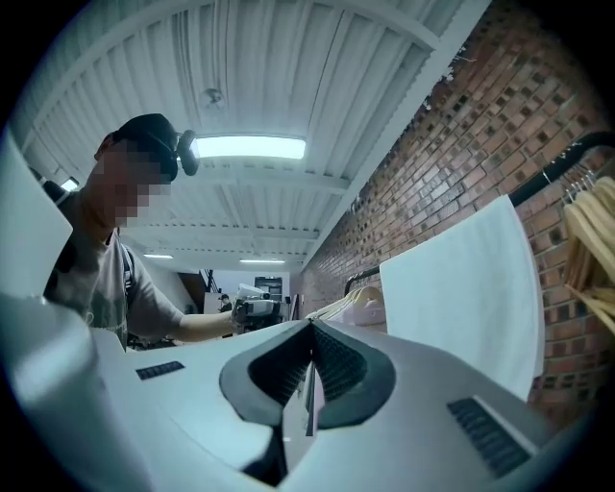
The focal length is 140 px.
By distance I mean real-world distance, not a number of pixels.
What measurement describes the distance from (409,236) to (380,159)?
0.722 metres

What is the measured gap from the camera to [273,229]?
2938mm

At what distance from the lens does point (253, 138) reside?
85.3 cm

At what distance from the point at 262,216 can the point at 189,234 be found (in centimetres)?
173.4

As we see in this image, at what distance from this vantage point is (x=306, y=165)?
1569 millimetres

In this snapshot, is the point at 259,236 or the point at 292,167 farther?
the point at 259,236

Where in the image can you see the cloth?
(466, 287)

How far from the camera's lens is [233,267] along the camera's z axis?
4160mm

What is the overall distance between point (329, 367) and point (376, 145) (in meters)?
1.505

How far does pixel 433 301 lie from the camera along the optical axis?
0.909 ft

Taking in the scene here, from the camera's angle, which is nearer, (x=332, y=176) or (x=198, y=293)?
(x=332, y=176)

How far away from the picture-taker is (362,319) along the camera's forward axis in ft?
1.712

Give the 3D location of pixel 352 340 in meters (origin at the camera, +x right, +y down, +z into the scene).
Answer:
(0.023, 0.053, 0.074)

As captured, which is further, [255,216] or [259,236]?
[259,236]

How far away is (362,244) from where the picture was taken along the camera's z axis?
4.383 feet

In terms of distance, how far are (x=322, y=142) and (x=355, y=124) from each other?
37.0cm

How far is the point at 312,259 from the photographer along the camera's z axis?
3260mm

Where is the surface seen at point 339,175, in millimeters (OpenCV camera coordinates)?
(358, -938, 1717)
